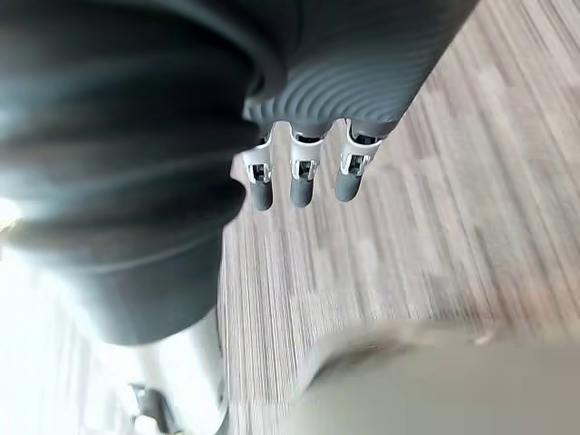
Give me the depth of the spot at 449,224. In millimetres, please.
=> 565 millimetres
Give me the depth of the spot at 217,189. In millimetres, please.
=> 67 millimetres
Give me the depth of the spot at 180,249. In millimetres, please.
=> 63 millimetres
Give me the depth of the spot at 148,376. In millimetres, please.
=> 87 millimetres
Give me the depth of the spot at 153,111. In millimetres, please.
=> 50 millimetres
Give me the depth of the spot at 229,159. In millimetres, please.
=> 67 millimetres
